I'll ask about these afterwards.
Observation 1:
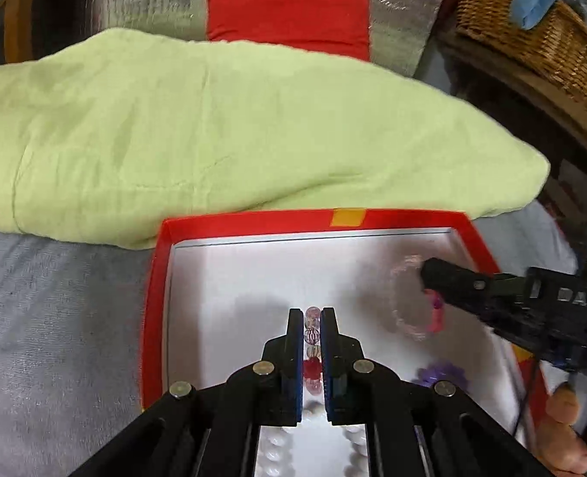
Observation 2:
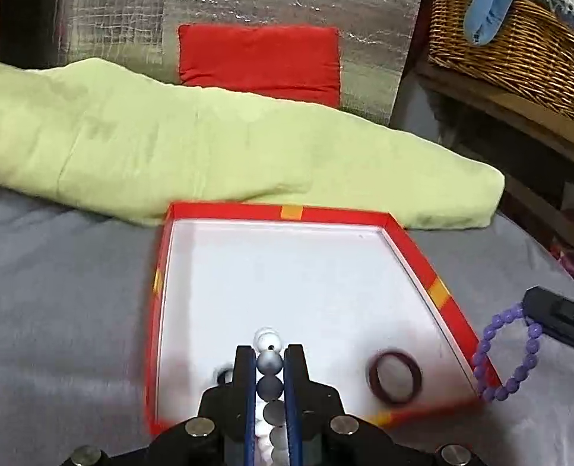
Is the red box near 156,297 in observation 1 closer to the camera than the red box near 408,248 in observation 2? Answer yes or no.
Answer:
yes
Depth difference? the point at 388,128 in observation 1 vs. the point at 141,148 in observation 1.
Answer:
85 mm
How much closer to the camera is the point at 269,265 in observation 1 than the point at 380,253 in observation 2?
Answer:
227 mm
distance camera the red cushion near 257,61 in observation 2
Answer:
818 mm
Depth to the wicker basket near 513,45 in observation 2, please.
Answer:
573 mm
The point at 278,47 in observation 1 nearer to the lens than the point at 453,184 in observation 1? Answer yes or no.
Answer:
no
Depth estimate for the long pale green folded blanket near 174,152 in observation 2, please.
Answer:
388 mm
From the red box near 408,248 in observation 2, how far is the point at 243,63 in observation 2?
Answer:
645 mm
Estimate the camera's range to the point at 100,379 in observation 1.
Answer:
118 mm
